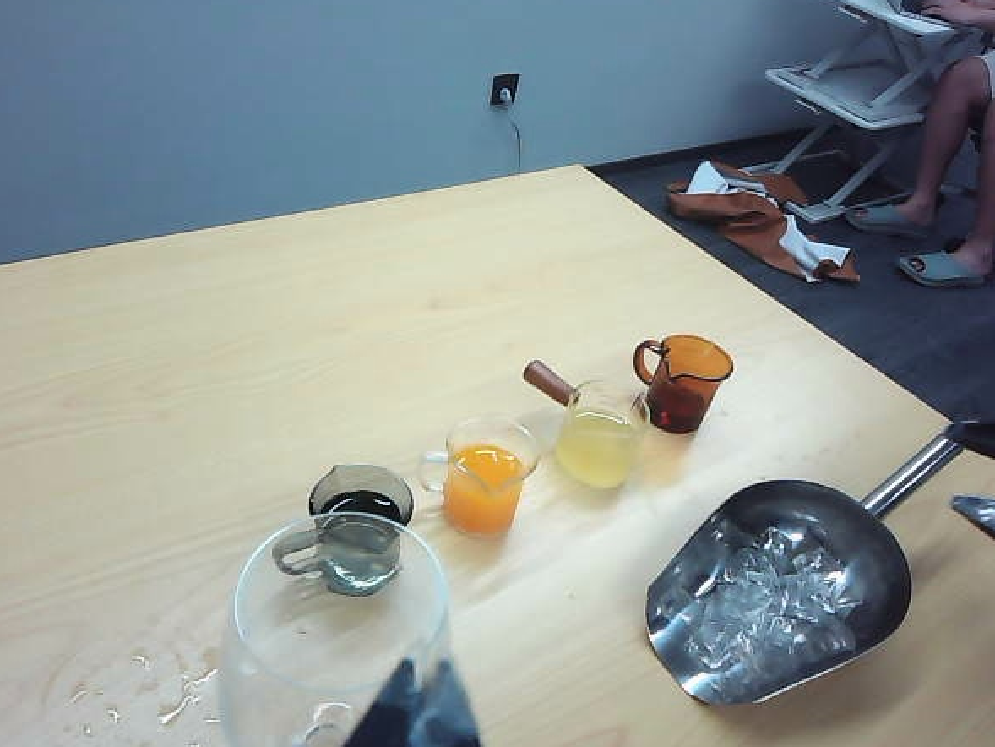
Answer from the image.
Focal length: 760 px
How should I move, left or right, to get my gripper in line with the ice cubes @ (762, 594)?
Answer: right
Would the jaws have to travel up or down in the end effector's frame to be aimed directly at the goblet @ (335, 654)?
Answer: In the tool frame, pointing straight at the goblet @ (335, 654) requires the gripper to move down.
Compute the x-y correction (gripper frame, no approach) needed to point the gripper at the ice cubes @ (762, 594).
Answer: It's 170 mm right and 261 mm down in the gripper's frame.
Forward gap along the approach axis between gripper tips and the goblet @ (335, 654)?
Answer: Still 240 mm.
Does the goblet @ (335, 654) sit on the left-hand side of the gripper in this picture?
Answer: yes
